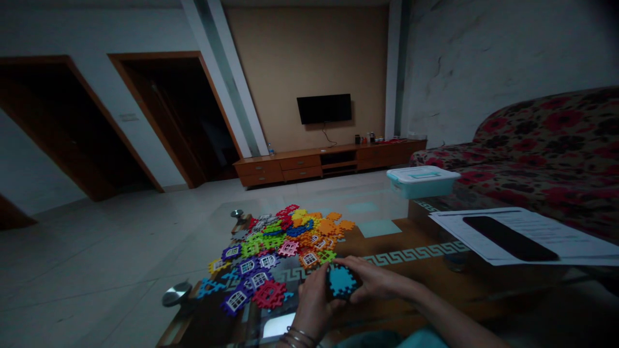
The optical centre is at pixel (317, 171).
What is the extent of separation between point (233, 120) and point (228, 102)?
25.7 cm

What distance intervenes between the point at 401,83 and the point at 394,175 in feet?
7.734

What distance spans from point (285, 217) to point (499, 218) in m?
0.729

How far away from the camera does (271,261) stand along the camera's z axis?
1.367 ft

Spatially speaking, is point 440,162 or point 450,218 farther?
point 440,162

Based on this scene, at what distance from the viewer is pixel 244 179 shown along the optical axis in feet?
6.321

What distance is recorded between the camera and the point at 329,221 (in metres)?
0.562

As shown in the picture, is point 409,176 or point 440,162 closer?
point 409,176

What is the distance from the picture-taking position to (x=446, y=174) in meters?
0.663

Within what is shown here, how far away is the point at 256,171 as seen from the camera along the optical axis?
6.213 feet

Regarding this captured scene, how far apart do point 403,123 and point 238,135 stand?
2.517m

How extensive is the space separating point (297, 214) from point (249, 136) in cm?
189.1

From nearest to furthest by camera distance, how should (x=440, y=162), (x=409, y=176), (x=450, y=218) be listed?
1. (x=450, y=218)
2. (x=409, y=176)
3. (x=440, y=162)

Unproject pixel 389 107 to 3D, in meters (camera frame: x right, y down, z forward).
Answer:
(1.120, -1.322, 2.372)

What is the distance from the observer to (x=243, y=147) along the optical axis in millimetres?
2095

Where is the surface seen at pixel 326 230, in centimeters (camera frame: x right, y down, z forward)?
(3.1, 25.9, 50.3)

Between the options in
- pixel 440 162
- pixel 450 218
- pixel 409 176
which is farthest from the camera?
pixel 440 162

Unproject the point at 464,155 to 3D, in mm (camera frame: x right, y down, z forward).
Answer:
(1140, -160, 1183)

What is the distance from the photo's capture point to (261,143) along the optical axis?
2.158 m

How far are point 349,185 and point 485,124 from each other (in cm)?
148.6

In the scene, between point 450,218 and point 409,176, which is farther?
point 409,176

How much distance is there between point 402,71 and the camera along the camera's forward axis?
2.057m

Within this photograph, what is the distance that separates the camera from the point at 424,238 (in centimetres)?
78.5
